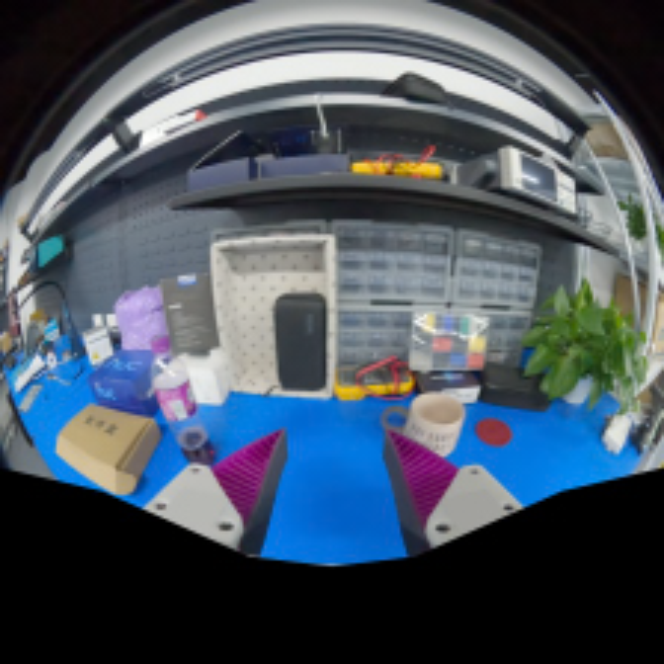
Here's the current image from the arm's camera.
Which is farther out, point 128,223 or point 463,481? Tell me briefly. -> It's point 128,223.
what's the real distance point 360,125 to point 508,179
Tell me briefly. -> Roughly 41.4 centimeters in a straight line.
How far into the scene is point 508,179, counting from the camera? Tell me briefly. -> About 31.0 centimeters.
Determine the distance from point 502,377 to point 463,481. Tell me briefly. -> It comes to 52.7 centimeters.
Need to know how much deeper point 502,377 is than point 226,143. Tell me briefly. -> Roughly 10.0 centimeters.
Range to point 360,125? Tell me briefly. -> 51.6 centimeters, roughly.
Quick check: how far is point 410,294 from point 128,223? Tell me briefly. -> It comes to 101.9 centimeters.
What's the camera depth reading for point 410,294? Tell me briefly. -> 57.4 centimeters from the camera.
